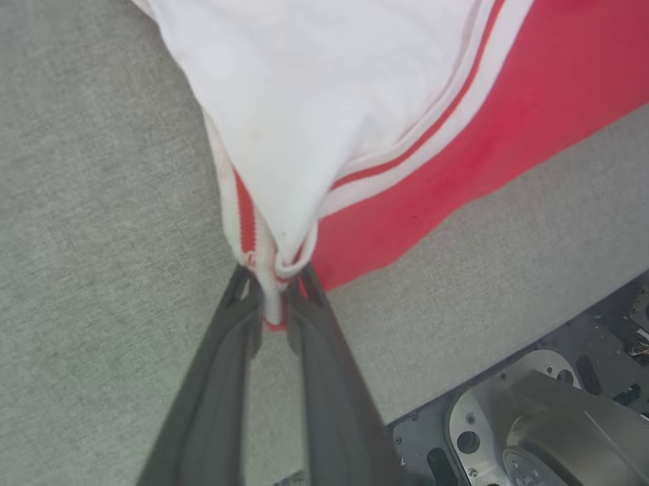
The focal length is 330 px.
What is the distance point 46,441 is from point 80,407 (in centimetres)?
2.3

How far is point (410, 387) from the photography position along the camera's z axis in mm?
178

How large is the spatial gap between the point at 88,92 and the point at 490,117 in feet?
0.581

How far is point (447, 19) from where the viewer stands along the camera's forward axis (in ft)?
0.457

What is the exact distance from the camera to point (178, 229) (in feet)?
0.458

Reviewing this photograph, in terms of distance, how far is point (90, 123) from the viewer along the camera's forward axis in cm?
13.0

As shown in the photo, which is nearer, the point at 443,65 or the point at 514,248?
the point at 443,65

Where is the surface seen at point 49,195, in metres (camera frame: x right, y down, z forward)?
(-0.118, -0.020, 0.127)

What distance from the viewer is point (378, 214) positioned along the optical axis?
14.7cm

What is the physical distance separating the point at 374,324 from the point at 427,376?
0.044m

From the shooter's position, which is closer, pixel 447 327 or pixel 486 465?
pixel 447 327

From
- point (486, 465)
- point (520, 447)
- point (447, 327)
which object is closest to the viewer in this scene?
point (447, 327)

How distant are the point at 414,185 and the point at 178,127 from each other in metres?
0.106

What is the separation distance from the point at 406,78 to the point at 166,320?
0.473ft

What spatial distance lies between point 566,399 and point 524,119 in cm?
35.7

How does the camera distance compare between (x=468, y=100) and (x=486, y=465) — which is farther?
(x=486, y=465)

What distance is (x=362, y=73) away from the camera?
126 millimetres

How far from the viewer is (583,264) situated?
0.199 metres

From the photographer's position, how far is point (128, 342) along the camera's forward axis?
0.139m

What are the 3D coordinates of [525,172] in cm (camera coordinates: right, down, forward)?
(10.3, -3.7, 17.7)

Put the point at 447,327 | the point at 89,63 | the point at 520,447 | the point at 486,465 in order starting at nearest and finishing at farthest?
1. the point at 89,63
2. the point at 447,327
3. the point at 520,447
4. the point at 486,465

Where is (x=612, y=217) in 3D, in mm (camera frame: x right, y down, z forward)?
(166, -15, 200)

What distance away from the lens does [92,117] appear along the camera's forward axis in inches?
5.11
